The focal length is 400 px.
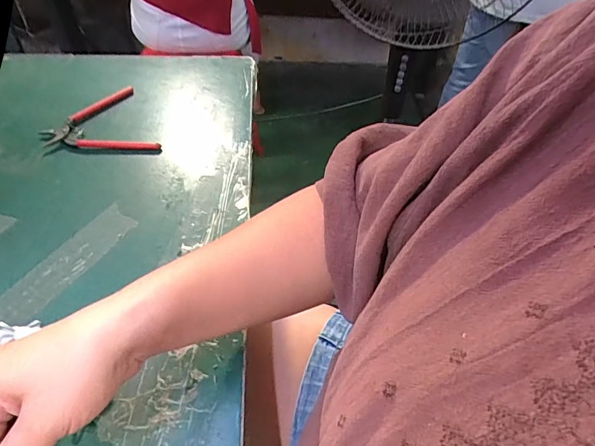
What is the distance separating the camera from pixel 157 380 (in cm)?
30.6

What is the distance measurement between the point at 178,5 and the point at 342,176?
1.019 metres

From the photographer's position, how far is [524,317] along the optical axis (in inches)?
6.02

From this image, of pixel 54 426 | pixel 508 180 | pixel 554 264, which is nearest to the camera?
pixel 554 264

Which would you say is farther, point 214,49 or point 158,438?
point 214,49

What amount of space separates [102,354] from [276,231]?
13.3 cm

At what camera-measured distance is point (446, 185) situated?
0.685 ft

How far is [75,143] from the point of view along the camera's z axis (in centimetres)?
48.7

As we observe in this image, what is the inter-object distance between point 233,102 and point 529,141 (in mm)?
467

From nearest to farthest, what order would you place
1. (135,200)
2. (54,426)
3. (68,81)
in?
1. (54,426)
2. (135,200)
3. (68,81)

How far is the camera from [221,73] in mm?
634

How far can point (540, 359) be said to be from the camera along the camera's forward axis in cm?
14.5

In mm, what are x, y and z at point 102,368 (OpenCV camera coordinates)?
(-105, 78, 217)

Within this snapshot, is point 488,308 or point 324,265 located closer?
point 488,308

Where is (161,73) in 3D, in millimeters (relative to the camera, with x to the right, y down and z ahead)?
(-209, -232, 623)

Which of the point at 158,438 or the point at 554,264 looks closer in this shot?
the point at 554,264

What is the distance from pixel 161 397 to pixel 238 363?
6.0 centimetres

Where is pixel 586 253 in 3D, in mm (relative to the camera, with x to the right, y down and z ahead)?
(106, 11, 148)

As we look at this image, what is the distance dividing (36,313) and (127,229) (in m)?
0.109

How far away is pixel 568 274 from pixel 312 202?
0.190 m

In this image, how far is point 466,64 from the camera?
1.327 m

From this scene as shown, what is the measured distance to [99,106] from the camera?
0.536 meters

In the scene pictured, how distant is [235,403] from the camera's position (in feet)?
0.978
